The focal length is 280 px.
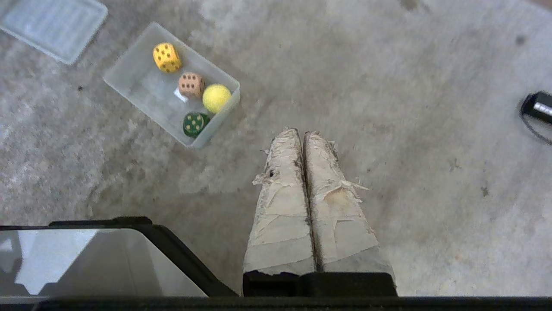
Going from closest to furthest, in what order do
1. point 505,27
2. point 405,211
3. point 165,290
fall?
point 165,290 → point 405,211 → point 505,27

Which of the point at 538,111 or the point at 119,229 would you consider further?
the point at 538,111

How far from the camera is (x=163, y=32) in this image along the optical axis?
64.6 cm

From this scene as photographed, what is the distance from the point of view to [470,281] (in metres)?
0.593

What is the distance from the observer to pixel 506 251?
1.977 ft

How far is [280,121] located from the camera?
666 mm

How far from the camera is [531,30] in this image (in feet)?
2.232

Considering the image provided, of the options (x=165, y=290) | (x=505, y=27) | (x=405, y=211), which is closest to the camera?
(x=165, y=290)

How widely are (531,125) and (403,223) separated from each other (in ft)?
1.288

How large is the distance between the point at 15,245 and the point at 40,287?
69 millimetres

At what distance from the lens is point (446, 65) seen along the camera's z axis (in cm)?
67.2

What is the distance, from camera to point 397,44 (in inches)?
27.03

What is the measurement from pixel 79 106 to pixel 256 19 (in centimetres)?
50.4

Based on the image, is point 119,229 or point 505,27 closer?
point 119,229

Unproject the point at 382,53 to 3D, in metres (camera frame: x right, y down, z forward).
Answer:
(0.266, -0.258, 0.684)

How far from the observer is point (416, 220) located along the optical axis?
2.013 ft

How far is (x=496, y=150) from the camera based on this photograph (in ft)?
2.084

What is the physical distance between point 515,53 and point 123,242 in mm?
932

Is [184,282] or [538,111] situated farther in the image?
[538,111]

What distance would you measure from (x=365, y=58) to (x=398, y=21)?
13.3 centimetres

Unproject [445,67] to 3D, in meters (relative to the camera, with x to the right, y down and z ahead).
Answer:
(0.416, -0.220, 0.671)

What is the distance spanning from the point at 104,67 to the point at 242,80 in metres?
0.366

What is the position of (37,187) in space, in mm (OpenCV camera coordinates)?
(-578, 74, 666)
